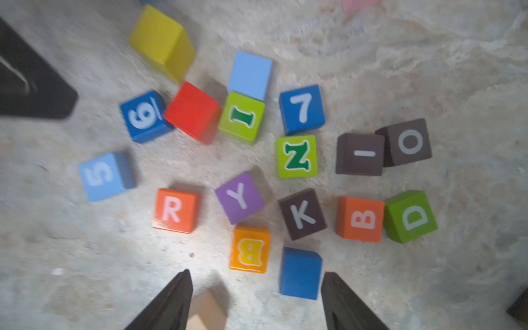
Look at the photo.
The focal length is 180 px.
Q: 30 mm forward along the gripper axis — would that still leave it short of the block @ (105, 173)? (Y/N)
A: Y
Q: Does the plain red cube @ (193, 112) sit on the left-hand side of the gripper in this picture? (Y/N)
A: Y
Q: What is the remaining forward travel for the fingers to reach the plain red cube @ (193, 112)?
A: approximately 3 in
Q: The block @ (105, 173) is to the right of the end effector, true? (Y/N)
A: N
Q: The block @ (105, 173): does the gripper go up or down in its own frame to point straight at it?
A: up
